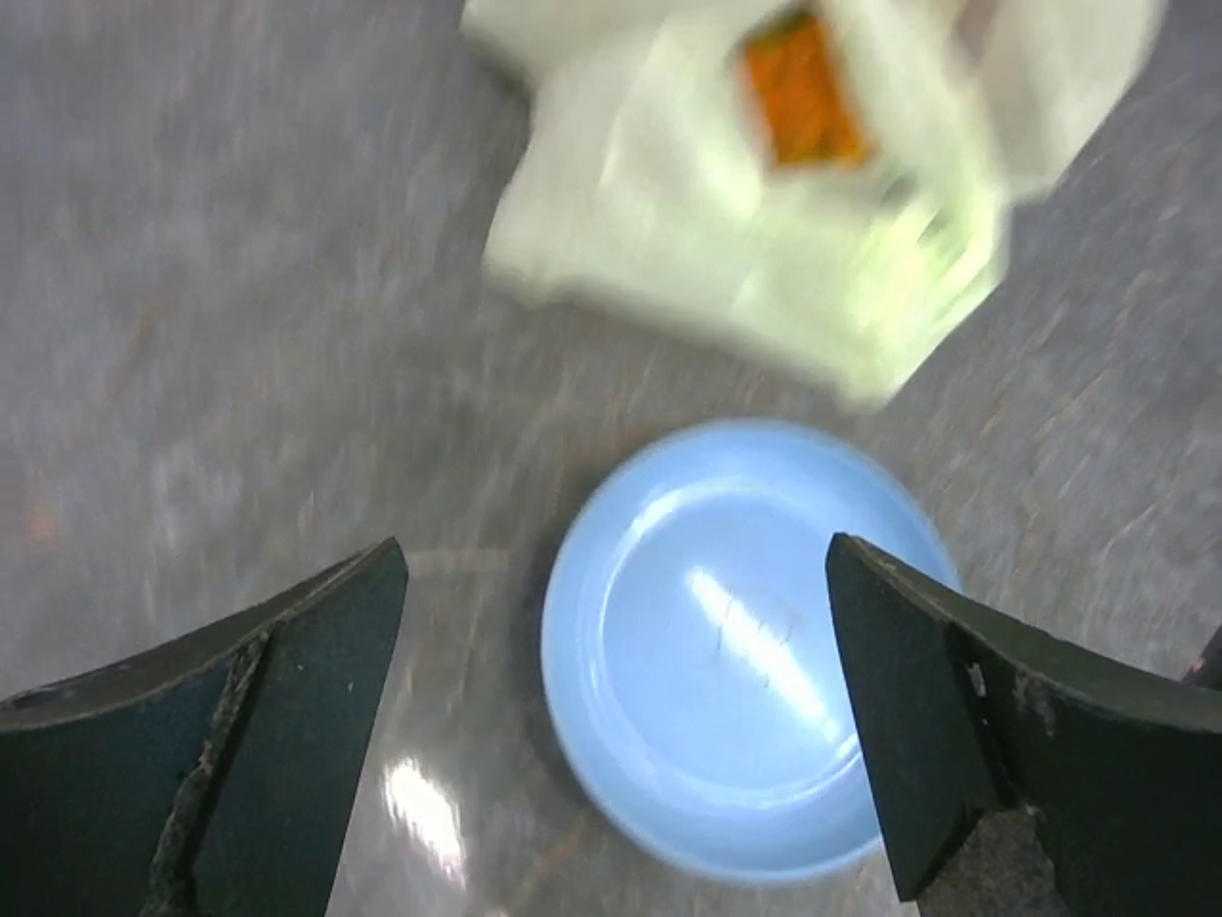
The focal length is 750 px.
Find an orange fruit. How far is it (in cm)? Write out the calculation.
Position in the image: (802, 86)
Opposite edges: (755, 115), (845, 82)
Span in the image = sqrt((845 - 755)**2 + (115 - 82)**2) = 96 px
True span ~ 2.4 cm
Distance from the camera = focal length * true span / span in the image = 750 * 2.4 / 96 = 18.8 cm
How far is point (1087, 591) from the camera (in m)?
0.40
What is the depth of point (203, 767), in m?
0.08
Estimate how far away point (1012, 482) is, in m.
0.41
